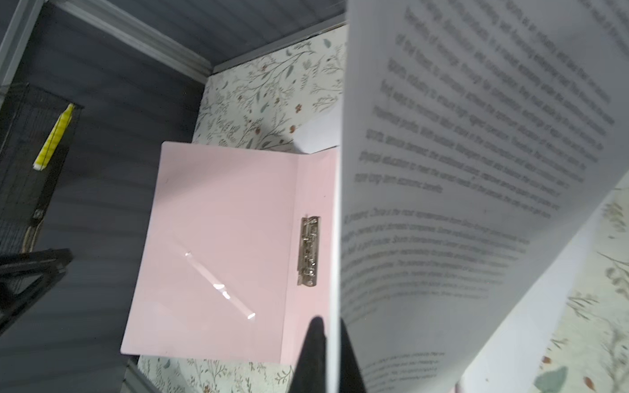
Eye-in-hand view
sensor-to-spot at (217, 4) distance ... 60.9 cm
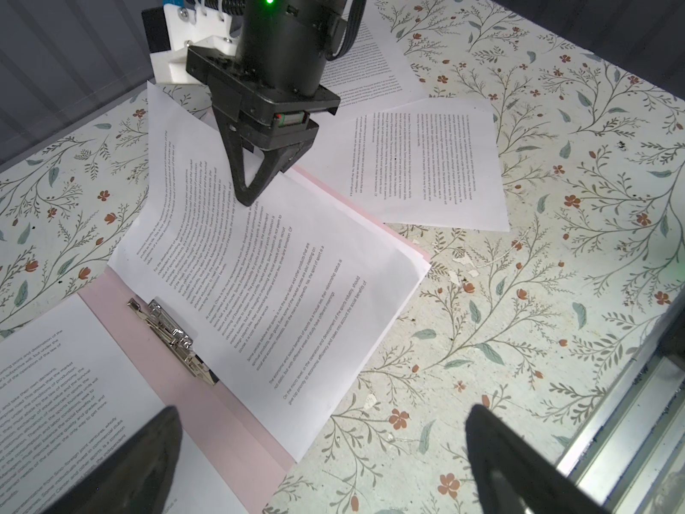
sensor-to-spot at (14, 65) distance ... 36.9 cm
